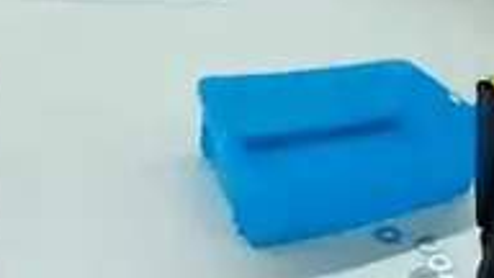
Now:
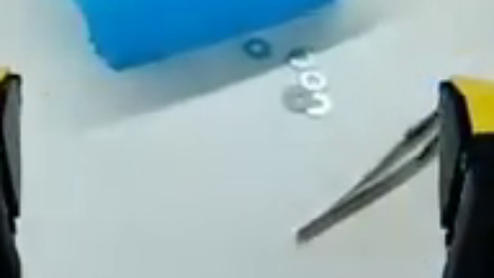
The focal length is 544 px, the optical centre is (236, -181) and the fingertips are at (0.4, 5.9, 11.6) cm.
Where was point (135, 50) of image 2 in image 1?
[276, 232]
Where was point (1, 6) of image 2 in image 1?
[146, 188]
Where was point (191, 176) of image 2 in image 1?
out of view
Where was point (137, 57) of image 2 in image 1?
[278, 238]
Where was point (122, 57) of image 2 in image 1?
[263, 238]
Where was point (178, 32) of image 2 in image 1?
[317, 218]
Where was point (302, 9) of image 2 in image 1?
[432, 199]
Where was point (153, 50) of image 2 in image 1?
[292, 232]
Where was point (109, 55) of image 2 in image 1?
[251, 235]
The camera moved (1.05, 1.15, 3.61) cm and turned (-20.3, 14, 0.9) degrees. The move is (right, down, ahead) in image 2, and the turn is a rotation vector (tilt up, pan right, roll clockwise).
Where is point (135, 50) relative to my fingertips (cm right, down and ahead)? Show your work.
Same point in image 1: (276, 232)
Lens distortion: too large to triangulate
Depth ≈ 25.0 cm
Right of the camera ≈ -5.0 cm
Down from the camera ≈ 11.4 cm
From the fingertips = (right, down, depth) − fingertips = (-5.0, 11.4, 25.0) − (0.4, 5.9, 11.6) = (-5.4, 5.5, 13.4) cm
Between the fingers? no
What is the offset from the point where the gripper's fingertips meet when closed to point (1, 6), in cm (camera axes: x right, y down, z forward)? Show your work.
Same point in image 1: (146, 188)
Lens distortion: too large to triangulate
Depth ≈ 27.8 cm
Right of the camera ≈ -13.5 cm
Down from the camera ≈ 10.7 cm
From the fingertips = (right, down, depth) − fingertips = (-13.5, 10.7, 27.8) − (0.4, 5.9, 11.6) = (-13.9, 4.8, 16.2) cm
Between the fingers? no
